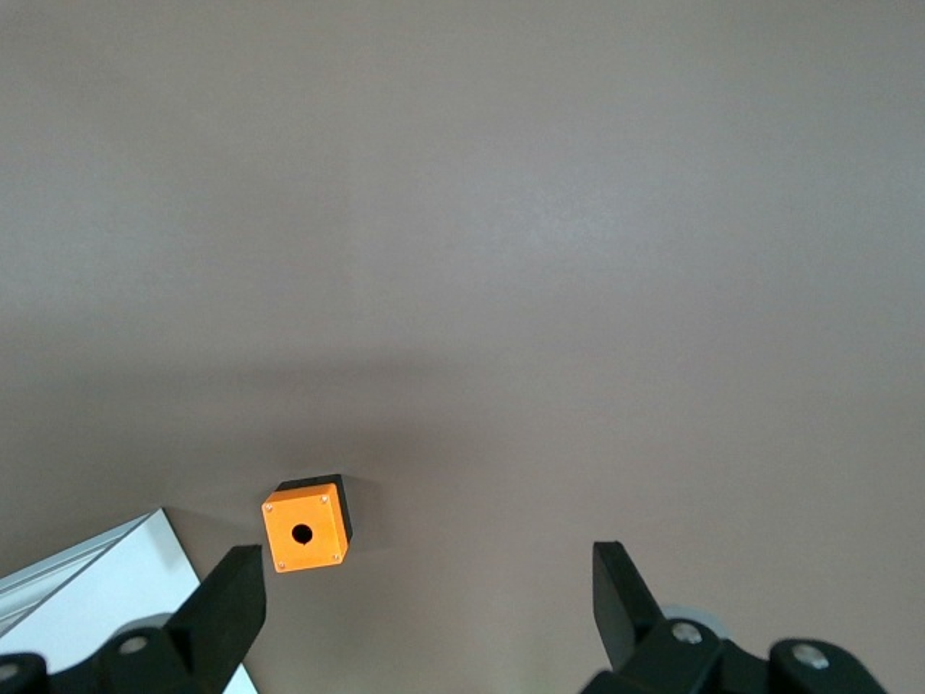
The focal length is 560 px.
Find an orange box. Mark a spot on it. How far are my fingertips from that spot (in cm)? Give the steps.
Where the fingertips would meet: pixel (429, 553), depth ≈ 16.4 cm
Orange box: pixel (307, 516), depth ≈ 58.2 cm
Forward = object depth - fingertip depth = 58.2 - 16.4 = 41.8 cm
Right of the fingertips ≈ -15.5 cm
Down from the fingertips ≈ 11.5 cm
Total distance = √(forward² + right² + down²) = √(41.8² + (-15.5)² + 11.5²) = 46.0 cm
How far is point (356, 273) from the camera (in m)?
0.611
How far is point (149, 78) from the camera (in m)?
0.583
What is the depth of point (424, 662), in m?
0.674
